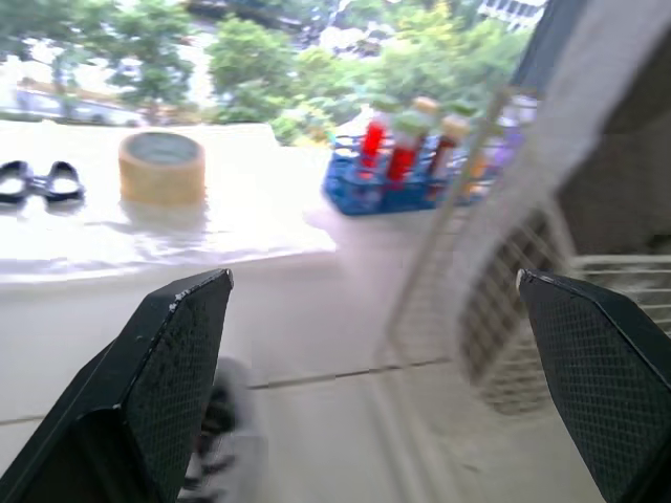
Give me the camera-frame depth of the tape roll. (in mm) 394 mm
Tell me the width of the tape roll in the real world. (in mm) 76 mm
